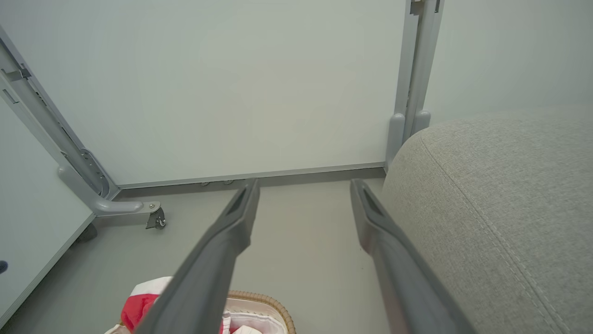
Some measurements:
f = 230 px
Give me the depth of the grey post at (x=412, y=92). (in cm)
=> approximately 58.4 cm
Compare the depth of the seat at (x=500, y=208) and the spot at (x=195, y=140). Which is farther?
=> the spot at (x=195, y=140)
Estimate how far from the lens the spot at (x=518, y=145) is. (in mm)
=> approximately 260 mm
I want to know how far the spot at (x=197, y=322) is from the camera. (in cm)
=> approximately 5.4 cm
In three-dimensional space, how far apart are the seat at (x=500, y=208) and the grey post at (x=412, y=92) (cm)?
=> approximately 44.7 cm
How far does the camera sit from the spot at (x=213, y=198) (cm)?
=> approximately 79.3 cm
